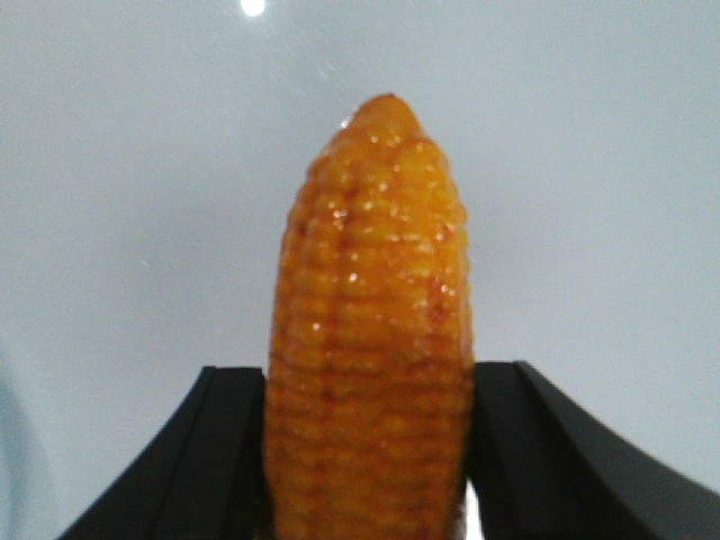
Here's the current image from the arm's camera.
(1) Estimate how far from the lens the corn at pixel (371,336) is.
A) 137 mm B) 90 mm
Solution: B)
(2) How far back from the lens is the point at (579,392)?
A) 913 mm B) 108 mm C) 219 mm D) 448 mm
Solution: C)
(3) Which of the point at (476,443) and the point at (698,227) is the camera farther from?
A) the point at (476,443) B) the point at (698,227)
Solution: B)
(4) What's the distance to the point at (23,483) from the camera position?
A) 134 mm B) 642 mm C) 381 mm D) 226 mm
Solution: D)
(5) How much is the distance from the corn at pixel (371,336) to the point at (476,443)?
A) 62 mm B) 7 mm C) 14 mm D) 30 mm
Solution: D)
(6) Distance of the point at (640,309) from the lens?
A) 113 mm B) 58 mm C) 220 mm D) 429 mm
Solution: C)
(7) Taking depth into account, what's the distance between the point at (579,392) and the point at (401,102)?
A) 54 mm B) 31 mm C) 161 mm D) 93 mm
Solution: C)
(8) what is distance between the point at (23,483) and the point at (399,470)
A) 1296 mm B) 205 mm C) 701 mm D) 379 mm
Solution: B)
